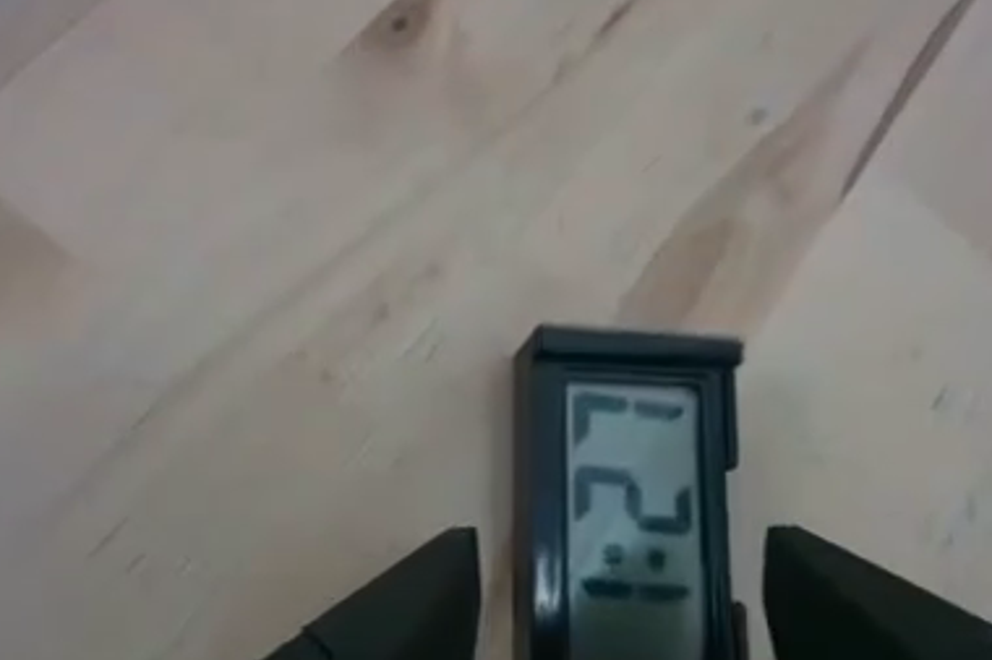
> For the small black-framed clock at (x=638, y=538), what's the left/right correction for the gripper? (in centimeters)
0.3 cm right
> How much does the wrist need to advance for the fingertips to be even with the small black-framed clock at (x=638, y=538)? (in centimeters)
1.9 cm
